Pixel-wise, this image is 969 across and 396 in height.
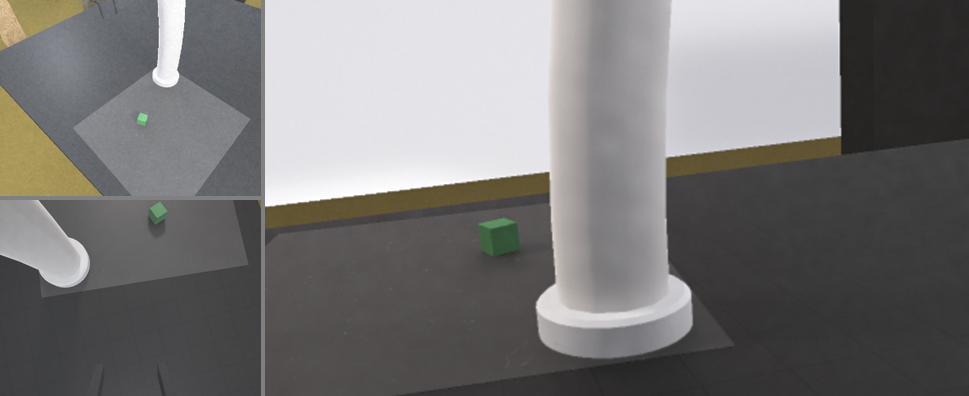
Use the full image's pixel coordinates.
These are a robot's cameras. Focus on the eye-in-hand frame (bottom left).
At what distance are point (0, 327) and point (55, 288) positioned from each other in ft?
0.391

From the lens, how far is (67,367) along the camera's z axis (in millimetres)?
323

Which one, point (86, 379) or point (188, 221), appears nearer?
point (86, 379)

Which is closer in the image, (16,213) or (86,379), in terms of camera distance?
(16,213)

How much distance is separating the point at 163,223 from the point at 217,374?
0.295 m

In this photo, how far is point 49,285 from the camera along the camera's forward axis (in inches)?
13.34

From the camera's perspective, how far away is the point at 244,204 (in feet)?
1.197

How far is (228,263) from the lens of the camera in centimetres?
34.9

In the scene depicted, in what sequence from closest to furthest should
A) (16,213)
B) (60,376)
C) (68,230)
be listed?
(16,213), (60,376), (68,230)

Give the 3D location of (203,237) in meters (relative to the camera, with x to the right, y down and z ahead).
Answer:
(0.142, -0.117, 0.355)

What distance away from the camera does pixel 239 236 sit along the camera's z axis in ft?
1.169

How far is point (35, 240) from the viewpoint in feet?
0.559

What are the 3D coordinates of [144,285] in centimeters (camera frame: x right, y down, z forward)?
(2.6, -2.4, 34.2)

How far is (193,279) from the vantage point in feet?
1.131

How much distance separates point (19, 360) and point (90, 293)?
0.170m

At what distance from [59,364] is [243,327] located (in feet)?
1.108

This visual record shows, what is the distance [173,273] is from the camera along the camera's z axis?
1.133 ft
